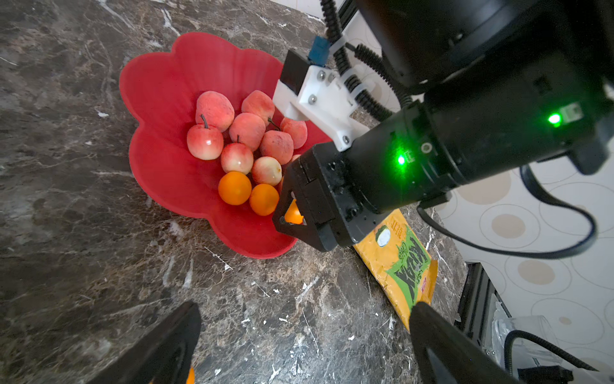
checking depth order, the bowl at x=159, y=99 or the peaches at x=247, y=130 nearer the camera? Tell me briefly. Going with the bowl.
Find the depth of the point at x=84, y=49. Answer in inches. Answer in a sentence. It's about 8.5 in away.
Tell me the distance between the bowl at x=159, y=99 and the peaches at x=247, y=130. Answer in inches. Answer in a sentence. My estimate is 3.3 in.
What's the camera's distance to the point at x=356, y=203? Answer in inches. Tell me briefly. 6.0 in from the camera.
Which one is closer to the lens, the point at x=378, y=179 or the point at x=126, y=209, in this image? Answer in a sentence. The point at x=378, y=179 is nearer the lens.
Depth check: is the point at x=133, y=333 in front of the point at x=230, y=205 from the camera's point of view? yes
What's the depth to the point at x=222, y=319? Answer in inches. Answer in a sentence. Its depth is about 7.7 in.
